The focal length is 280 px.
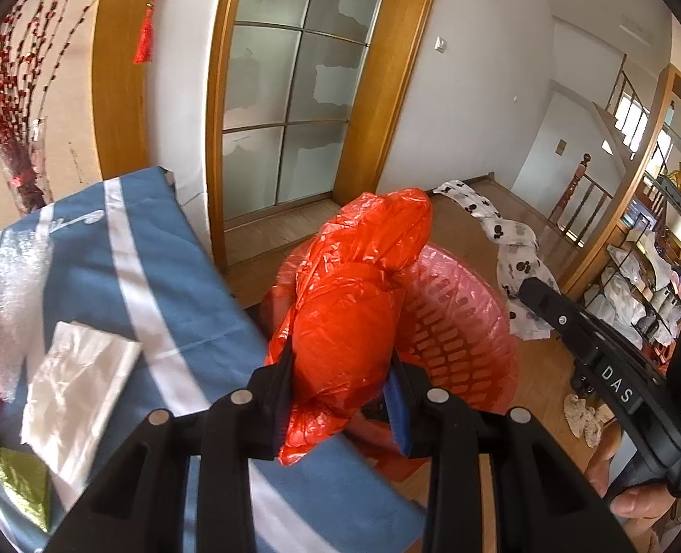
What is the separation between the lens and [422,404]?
7.4cm

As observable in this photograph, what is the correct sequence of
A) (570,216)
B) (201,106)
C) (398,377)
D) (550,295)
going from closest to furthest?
(398,377) → (550,295) → (201,106) → (570,216)

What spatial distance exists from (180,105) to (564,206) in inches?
160.50

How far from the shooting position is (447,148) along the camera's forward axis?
1973 mm

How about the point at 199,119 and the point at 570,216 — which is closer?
the point at 199,119

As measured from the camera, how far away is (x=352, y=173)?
5.418 ft

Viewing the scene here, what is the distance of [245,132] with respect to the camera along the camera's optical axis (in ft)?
3.738

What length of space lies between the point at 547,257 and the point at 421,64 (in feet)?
7.162

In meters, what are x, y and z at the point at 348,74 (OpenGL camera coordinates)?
(0.046, 1.115, -1.269)

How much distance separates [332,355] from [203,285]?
19.3 cm

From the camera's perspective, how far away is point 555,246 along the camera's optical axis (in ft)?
8.383

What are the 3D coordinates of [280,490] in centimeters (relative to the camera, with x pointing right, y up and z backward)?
(-3.7, -13.4, -13.5)

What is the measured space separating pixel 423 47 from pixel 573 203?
10.718 ft

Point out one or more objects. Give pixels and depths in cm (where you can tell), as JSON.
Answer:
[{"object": "crinkled green wrapper", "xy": [16, 481]}, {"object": "flat translucent white bag", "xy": [75, 383]}, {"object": "round red basket", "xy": [461, 334], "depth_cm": 36.9}]

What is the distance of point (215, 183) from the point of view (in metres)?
0.888

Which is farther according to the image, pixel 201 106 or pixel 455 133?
pixel 455 133

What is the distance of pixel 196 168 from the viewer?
814 millimetres

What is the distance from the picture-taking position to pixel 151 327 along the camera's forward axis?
0.192m
